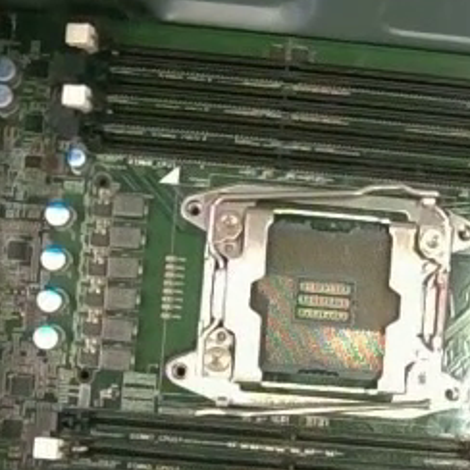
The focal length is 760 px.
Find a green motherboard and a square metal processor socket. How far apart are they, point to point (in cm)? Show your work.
Green motherboard: at (178, 210), depth ≈ 26.6 cm
Square metal processor socket: at (328, 284), depth ≈ 26.5 cm
Gap in the image plane ≈ 5.8 cm
Depth gap = 26.6 − 26.5 = 0.1 cm
Total distance = √(gap in the image plane² + depth gap²) = √(5.8² + 0.1²) = 5.8 cm
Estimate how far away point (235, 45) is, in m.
0.27
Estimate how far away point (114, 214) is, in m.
0.26
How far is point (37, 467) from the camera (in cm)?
26.3
